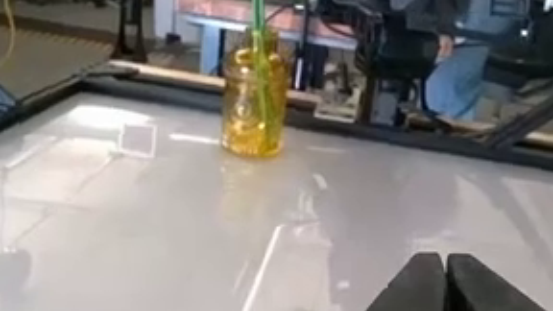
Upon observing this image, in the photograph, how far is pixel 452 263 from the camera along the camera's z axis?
0.097m

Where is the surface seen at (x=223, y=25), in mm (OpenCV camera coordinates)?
(-136, -357, 1789)

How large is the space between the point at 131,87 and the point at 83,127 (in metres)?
0.127

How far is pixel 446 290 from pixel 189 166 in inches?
21.36

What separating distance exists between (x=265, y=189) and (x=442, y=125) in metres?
0.274

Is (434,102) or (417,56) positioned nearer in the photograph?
(417,56)

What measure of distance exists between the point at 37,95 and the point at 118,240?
1.036ft

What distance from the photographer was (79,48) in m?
4.356

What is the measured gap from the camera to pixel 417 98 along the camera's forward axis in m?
0.750

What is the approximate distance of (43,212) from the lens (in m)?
0.506

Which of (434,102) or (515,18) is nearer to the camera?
(515,18)

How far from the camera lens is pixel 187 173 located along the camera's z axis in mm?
598

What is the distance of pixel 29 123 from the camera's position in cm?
67.7

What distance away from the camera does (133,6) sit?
4.576 meters

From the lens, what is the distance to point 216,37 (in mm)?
1818

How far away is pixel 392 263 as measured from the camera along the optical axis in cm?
47.3

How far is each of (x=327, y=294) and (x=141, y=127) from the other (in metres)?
0.348

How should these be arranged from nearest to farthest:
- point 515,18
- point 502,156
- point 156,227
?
point 156,227 → point 515,18 → point 502,156

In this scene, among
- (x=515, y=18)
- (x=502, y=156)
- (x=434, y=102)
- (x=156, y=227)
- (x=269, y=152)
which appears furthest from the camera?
(x=434, y=102)

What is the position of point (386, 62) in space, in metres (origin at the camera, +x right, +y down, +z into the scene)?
(0.128, -0.107, 0.712)

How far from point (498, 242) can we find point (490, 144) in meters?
0.232

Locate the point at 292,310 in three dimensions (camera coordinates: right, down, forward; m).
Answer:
(0.012, 0.101, 0.407)

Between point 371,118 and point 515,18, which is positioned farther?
point 371,118
